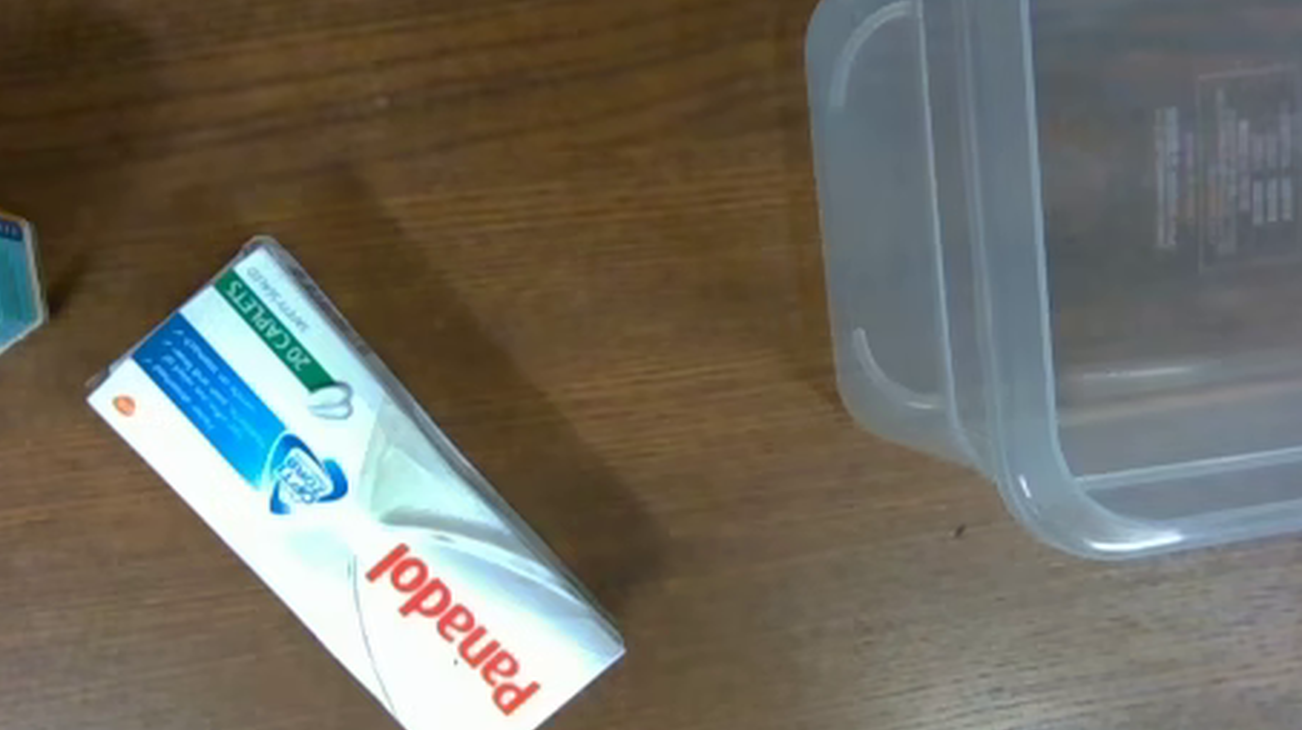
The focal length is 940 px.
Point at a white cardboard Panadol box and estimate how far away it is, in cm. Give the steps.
Position in the image: (274, 423)
Endpoints: (176, 314), (539, 721)
Size in pixels = sqrt((539 - 176)^2 + (721 - 314)^2) = 545 px
Physical size ≈ 11.9 cm
Distance = focal length * physical size / size in pixels = 940 * 11.9 / 545 = 20.5 cm
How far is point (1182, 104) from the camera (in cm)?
23.9
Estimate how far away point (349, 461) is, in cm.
20.1
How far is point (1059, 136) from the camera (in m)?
0.237
